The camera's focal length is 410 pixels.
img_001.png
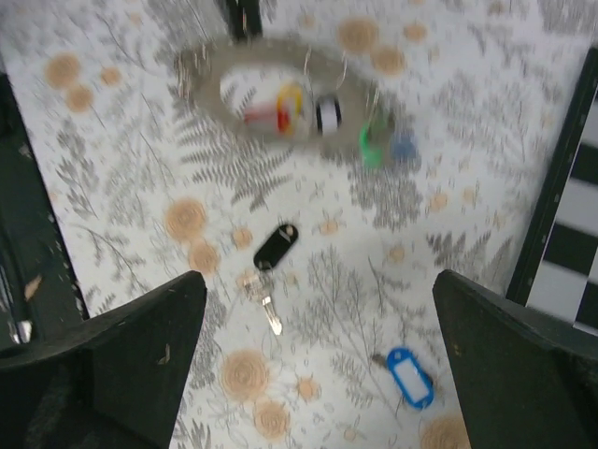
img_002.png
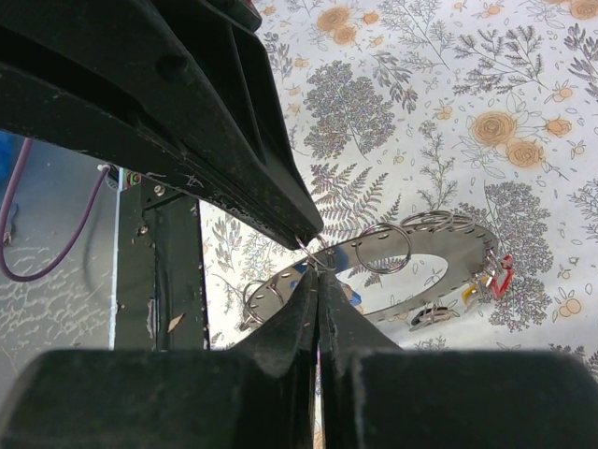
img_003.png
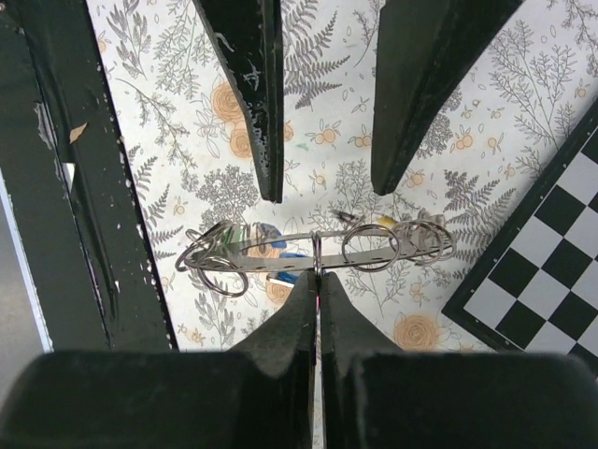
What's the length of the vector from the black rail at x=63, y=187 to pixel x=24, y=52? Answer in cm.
About 13.3 cm apart.
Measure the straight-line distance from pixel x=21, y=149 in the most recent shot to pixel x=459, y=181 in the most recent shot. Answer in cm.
42.8 cm
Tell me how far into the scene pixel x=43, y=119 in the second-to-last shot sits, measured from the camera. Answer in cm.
It's about 10.3 cm away.
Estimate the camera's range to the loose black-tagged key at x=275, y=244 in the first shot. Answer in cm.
Around 35.4 cm.
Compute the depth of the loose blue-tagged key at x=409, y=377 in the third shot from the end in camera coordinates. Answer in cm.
Somewhere near 31.1 cm.
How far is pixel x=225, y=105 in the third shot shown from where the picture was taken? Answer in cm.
About 39.5 cm from the camera.
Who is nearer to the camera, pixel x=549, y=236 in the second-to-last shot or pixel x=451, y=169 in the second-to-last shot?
Going with pixel x=549, y=236 in the second-to-last shot.
